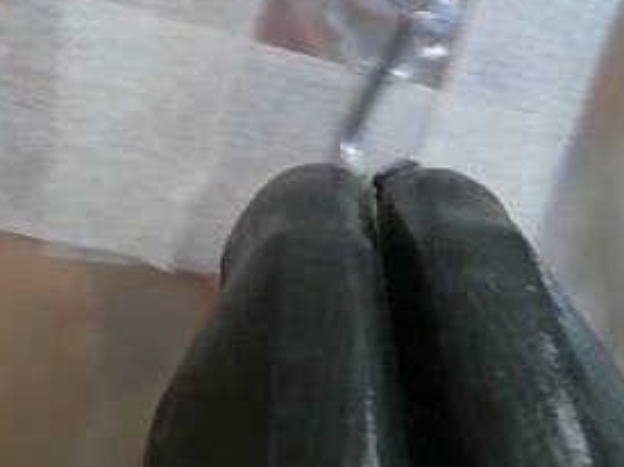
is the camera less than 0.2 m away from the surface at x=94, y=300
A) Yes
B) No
A)
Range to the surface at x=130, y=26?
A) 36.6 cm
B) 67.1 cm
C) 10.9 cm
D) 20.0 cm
C)
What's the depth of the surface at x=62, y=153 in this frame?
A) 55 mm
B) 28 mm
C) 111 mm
C)
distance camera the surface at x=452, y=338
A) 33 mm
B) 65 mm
B)
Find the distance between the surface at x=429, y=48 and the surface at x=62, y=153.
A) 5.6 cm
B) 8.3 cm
A)
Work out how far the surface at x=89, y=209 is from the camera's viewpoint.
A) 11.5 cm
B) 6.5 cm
A)
